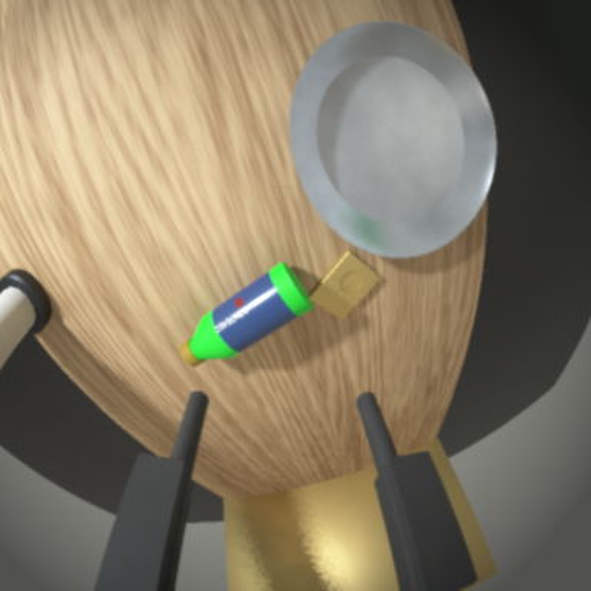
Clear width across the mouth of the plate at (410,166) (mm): 228
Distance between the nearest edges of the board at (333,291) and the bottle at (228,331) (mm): 10
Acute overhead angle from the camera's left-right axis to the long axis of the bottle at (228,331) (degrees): 32
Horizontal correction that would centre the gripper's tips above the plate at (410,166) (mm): 198
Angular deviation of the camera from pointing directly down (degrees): 33
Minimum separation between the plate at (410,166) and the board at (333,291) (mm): 24
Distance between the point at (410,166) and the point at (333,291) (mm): 157
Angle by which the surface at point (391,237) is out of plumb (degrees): 48
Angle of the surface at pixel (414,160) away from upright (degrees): 90
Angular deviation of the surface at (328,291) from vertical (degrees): 89
